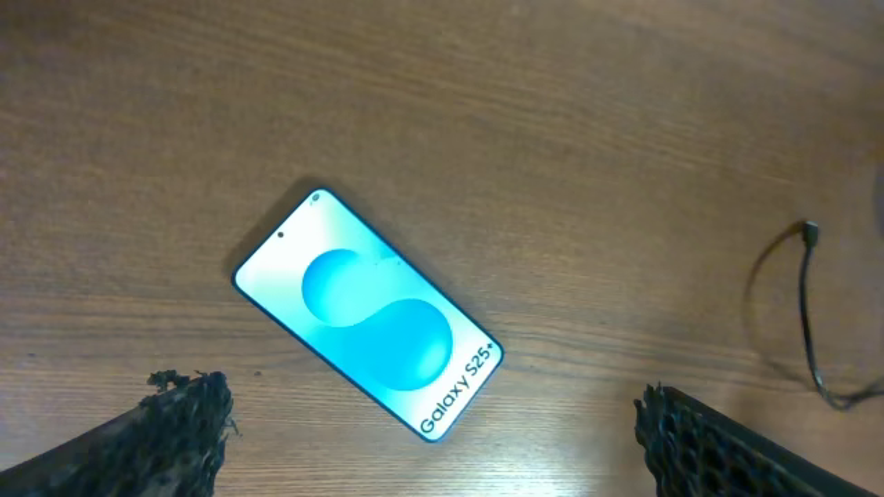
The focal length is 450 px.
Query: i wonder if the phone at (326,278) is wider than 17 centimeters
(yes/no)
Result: no
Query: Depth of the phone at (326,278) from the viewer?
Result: Around 25.6 centimeters.
